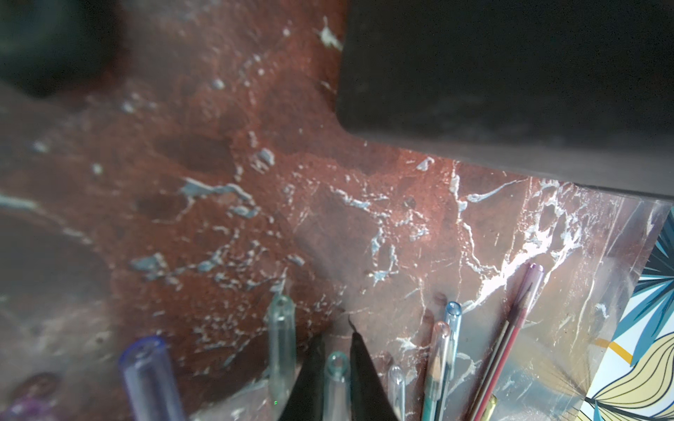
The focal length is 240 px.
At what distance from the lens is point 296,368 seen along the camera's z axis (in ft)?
0.305

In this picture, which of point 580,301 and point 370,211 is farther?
point 580,301

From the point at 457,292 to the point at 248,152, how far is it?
0.447 feet

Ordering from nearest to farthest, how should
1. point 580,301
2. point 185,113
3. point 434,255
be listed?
point 185,113
point 434,255
point 580,301

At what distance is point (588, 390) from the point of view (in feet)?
1.687

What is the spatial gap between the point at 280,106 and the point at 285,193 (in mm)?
24

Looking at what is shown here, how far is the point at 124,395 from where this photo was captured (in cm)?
6.7

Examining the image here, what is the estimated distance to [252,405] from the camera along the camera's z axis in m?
0.089

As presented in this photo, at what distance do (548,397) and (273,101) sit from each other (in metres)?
0.484

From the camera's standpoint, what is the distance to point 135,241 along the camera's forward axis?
0.059m

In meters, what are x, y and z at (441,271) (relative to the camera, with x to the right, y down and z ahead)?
(0.057, 0.031, 0.127)

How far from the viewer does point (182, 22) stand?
5.4cm

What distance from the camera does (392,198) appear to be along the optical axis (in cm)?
9.8

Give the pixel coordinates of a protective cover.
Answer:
(336, 367)

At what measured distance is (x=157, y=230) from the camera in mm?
61

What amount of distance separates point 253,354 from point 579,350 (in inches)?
19.43

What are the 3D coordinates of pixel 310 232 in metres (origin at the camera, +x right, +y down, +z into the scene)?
(-0.009, 0.007, 0.083)

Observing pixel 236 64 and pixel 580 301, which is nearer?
pixel 236 64
